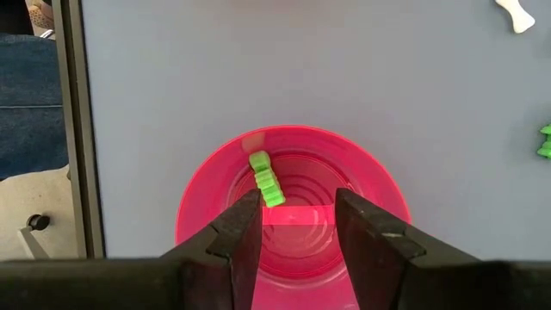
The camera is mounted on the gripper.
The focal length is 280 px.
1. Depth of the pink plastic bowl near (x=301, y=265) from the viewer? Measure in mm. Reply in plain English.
In this image, the depth of the pink plastic bowl near (x=301, y=265) is roughly 182 millimetres.
